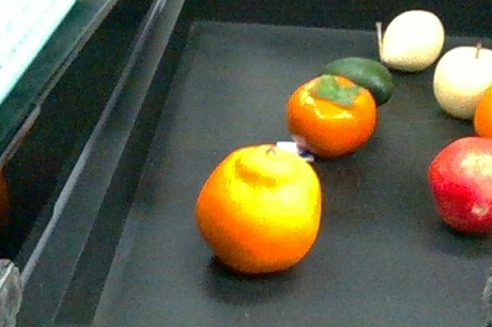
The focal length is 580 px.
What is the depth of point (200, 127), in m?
0.68
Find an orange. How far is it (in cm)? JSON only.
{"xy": [259, 208], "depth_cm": 42.8}
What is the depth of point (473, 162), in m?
0.49
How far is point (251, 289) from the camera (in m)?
0.45
